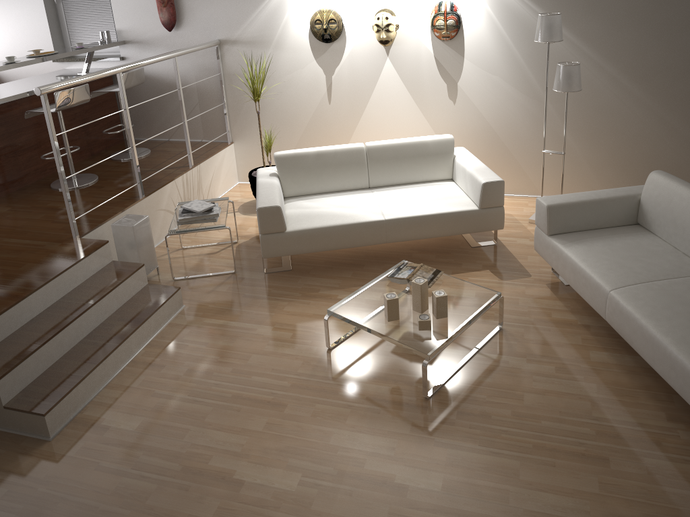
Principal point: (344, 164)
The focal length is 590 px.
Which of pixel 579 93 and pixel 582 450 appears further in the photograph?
pixel 579 93

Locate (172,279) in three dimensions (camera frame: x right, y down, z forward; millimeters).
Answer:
(-1267, 848, 4325)

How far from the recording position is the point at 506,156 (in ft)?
17.5

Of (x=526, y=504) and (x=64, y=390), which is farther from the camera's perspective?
(x=64, y=390)

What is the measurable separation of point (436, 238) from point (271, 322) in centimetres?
159

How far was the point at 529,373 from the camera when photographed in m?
3.10

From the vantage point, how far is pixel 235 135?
608 cm

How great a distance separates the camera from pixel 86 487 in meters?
2.58

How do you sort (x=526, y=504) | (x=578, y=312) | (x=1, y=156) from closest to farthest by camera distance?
(x=526, y=504), (x=578, y=312), (x=1, y=156)

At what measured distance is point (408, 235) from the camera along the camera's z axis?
13.9 ft

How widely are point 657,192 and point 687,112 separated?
1.53m

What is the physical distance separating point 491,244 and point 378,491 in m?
2.39

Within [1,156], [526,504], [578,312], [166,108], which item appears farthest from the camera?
[166,108]

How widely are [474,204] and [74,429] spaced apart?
286cm

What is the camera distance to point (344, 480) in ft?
8.30

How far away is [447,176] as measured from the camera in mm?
4794

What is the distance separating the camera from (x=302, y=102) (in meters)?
5.74

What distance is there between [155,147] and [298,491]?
4302 mm

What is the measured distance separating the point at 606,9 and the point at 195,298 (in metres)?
3.84

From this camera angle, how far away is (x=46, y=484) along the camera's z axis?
8.58ft

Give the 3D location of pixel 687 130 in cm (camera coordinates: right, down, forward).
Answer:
(280, -27, 481)

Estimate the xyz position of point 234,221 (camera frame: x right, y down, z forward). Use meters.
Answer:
(-0.89, 0.47, 4.79)
